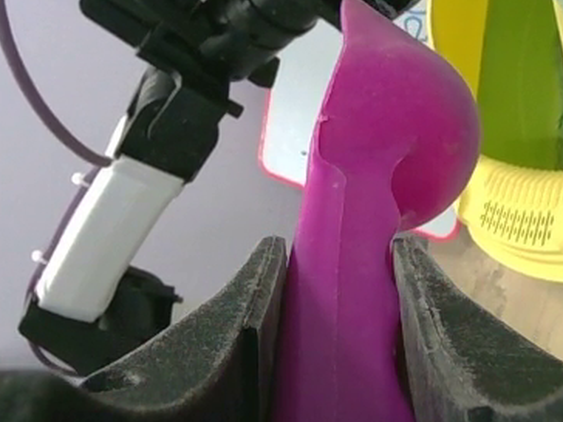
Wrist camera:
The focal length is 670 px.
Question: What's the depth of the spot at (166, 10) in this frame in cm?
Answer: 40.9 cm

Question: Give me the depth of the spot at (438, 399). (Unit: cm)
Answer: 7.0 cm

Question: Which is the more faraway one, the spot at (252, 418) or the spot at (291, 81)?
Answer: the spot at (291, 81)

